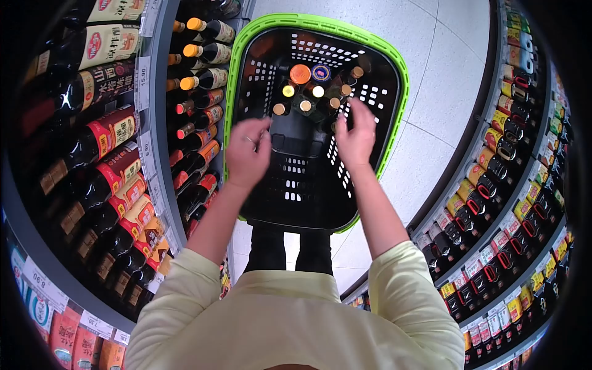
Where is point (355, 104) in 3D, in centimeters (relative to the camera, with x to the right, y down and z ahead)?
(12.0, -16.2, 32.6)

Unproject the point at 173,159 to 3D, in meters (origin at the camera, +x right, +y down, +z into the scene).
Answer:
(-0.323, -0.080, 0.432)

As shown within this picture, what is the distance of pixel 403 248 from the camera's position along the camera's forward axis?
27.1cm

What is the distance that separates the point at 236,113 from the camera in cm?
34.4

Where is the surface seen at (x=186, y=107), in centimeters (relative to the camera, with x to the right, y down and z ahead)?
(-27.0, -20.6, 38.9)

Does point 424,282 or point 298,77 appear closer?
point 424,282

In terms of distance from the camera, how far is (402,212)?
1.12 meters

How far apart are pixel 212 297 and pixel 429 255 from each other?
1243mm

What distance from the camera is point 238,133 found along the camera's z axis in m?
0.30

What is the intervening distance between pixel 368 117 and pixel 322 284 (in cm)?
42.7

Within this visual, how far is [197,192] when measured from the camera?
25.46 inches

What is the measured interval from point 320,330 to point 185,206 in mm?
606

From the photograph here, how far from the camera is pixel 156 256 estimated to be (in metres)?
0.38

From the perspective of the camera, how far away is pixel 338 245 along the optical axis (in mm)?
1309

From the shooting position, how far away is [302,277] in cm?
46.2

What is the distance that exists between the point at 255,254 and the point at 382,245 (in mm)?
399

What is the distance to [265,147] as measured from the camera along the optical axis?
0.32 m

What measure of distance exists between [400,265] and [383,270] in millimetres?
35

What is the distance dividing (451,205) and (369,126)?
96.7cm
